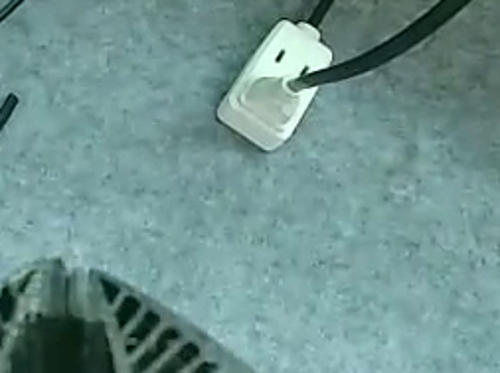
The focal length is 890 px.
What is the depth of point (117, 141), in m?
0.358
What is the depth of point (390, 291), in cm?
36.3
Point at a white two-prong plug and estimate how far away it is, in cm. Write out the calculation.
Position in the image: (259, 109)
Edge pixels: (245, 135), (315, 30)
Size in pixels = √((315 − 245)² + (135 − 30)²) = 126 px
Physical size ≈ 5.3 cm
Distance = focal length × physical size ÷ size in pixels = 890 × 5.3 ÷ 126 = 37.4 cm
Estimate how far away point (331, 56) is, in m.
0.368
